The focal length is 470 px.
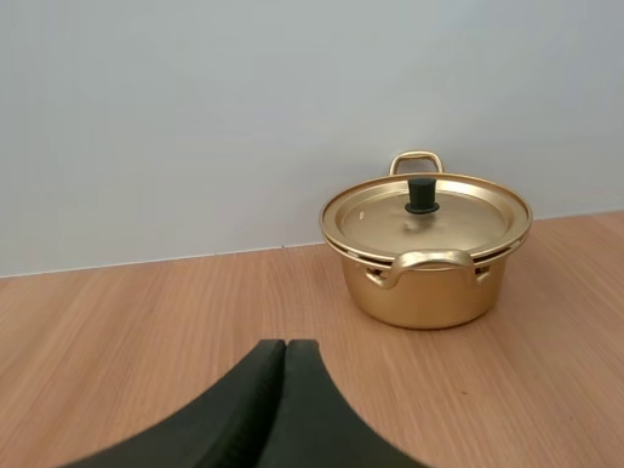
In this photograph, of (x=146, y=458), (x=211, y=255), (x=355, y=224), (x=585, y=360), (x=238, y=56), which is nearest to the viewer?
(x=146, y=458)

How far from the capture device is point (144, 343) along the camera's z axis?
0.388 meters

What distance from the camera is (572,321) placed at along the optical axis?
13.85 inches

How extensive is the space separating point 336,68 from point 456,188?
0.156 meters

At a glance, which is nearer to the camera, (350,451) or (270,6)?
(350,451)

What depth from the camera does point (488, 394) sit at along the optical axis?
11.73 inches

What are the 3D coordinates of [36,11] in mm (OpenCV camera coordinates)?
(-229, -186, 406)

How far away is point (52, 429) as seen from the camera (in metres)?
0.314

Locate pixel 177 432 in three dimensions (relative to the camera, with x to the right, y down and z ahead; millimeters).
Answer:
(-21, 31, 73)

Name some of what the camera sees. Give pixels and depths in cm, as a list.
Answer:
- knob [422, 193]: 37.0 cm

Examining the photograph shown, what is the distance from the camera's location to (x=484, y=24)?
0.421 m

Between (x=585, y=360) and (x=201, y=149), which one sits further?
(x=201, y=149)

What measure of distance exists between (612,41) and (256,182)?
36.9cm

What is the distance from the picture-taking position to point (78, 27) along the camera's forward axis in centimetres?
41.3

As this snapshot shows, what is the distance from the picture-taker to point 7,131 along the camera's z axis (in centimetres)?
45.1

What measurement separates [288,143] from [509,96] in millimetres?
220

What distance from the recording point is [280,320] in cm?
39.6

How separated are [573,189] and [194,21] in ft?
1.371
